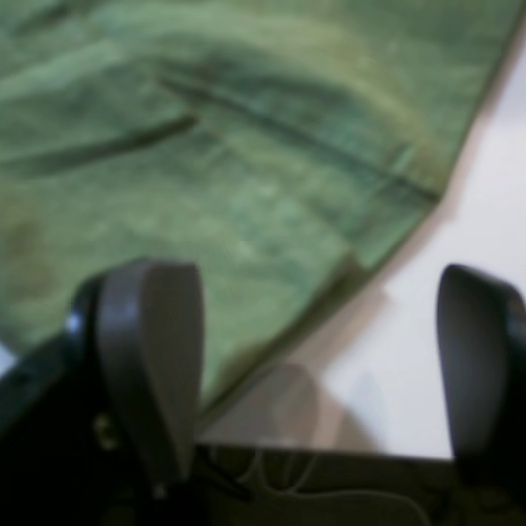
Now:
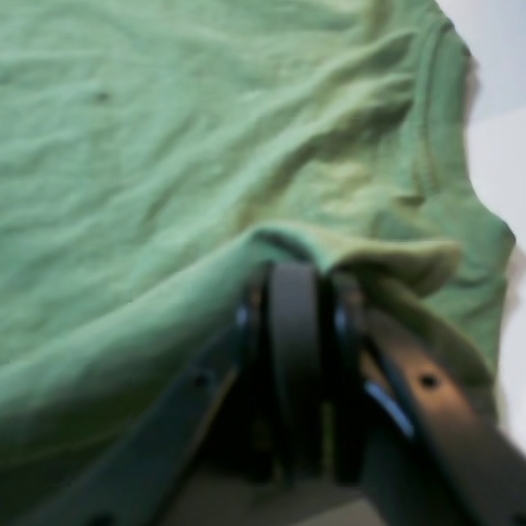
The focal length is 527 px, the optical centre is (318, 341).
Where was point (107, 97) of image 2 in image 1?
out of view
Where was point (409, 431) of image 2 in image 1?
on the gripper
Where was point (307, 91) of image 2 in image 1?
out of view
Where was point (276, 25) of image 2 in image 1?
out of view
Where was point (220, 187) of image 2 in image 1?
out of view
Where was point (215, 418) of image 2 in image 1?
on the gripper
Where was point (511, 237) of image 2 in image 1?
out of view
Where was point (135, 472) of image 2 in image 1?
on the gripper
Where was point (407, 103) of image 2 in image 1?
out of view
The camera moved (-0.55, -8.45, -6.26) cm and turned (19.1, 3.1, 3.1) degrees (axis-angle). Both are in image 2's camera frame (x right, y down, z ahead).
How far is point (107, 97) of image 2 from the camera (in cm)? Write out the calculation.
Same point in image 1: out of view, so can't triangulate
Depth ≈ 27.3 cm
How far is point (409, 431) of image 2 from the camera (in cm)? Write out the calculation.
Same point in image 1: it moves with the camera, so can't triangulate
Depth ≈ 7.6 cm
